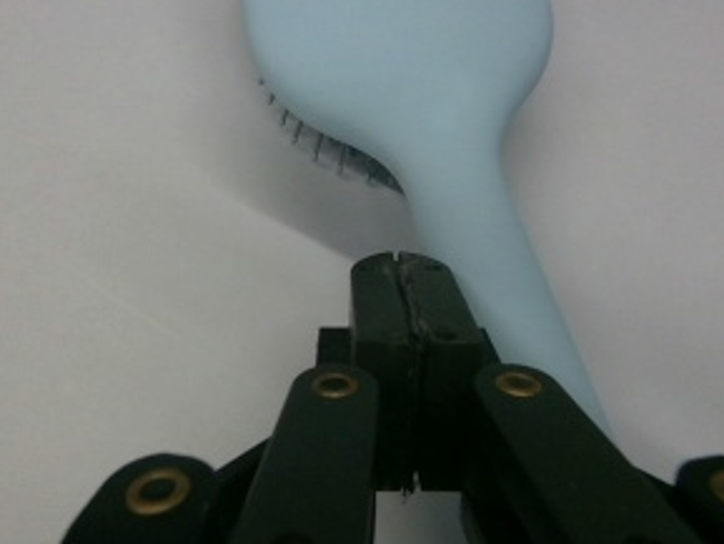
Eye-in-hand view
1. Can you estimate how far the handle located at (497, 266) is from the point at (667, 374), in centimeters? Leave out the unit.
5.8
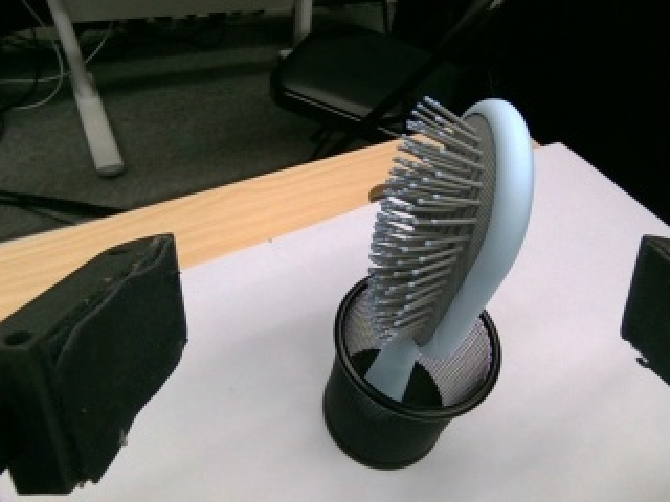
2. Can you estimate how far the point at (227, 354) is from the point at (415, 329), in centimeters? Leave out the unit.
18.2
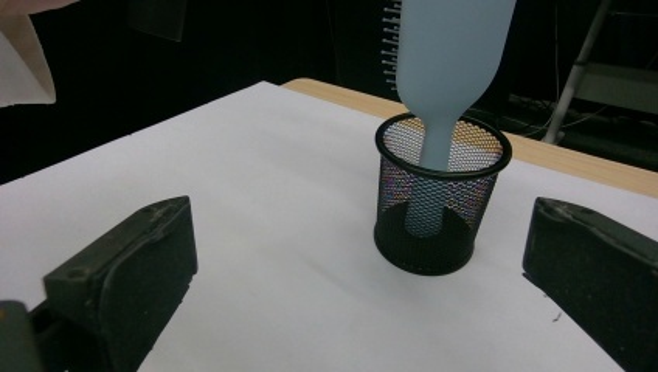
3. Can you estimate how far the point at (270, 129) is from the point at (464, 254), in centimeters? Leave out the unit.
30.2
